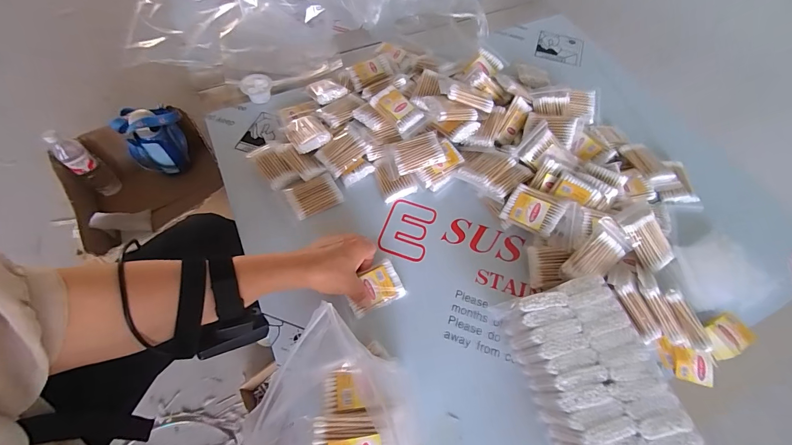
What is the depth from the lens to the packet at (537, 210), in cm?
50.5
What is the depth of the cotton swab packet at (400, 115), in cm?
56.0
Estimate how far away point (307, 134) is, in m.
0.552
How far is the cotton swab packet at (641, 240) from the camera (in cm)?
46.7
